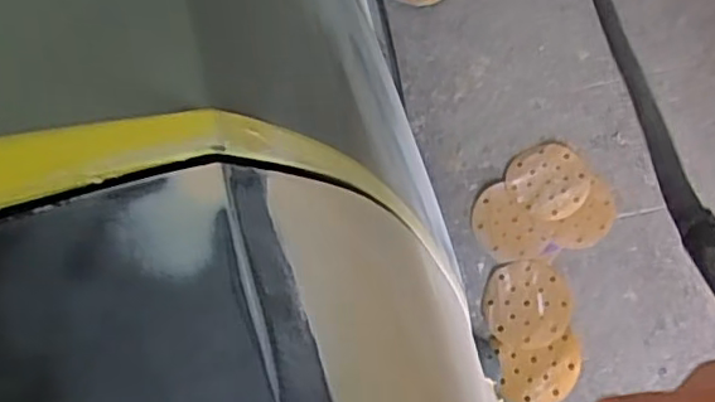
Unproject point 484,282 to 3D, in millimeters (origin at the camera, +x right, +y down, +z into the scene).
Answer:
(229, 140, 1246)

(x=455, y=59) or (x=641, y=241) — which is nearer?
(x=641, y=241)

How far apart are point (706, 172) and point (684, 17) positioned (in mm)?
340

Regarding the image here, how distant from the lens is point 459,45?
4.667 ft

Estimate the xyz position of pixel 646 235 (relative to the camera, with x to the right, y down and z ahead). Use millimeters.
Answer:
(512, 59, 1208)

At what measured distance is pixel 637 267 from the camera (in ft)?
3.916

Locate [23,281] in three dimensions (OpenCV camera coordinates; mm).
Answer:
(-70, 17, 171)

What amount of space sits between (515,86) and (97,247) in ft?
4.181

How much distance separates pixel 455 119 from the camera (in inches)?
54.31

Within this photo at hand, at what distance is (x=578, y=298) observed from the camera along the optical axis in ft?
3.935

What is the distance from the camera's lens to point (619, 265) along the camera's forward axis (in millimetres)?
1204

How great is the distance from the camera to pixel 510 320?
120.8cm

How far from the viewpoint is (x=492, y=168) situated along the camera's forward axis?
1331mm

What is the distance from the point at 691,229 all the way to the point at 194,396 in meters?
0.566

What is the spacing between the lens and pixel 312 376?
209mm

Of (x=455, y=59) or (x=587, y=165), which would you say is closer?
(x=587, y=165)

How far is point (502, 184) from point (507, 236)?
0.100m

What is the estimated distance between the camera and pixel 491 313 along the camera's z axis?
1.223 metres

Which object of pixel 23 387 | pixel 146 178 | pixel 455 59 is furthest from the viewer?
pixel 455 59

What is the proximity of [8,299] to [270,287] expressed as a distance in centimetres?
6.6

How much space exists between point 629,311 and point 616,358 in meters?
0.081

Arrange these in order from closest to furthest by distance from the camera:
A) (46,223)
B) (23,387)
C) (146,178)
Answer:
(23,387) < (46,223) < (146,178)

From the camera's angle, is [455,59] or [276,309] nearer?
[276,309]
